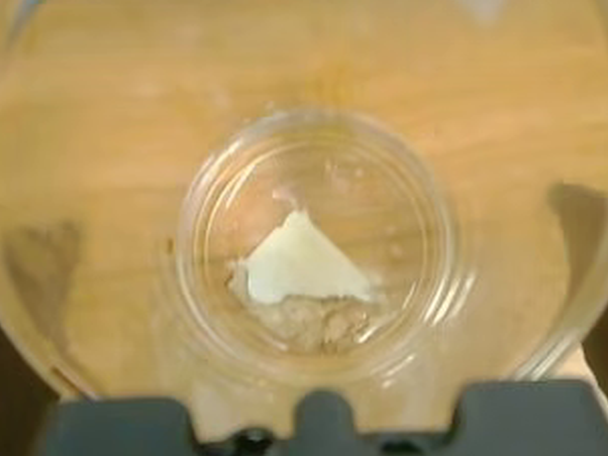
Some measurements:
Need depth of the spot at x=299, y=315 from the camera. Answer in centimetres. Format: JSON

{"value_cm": 13.5}

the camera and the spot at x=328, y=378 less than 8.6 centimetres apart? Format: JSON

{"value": false}

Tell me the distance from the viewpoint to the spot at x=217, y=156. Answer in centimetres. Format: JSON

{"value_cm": 13.4}

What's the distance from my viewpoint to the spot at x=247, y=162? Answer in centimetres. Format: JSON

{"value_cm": 14.0}

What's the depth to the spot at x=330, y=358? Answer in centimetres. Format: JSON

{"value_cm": 13.4}

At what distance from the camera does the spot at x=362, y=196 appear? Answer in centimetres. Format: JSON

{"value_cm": 14.0}

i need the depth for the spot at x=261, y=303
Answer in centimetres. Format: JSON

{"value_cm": 13.6}

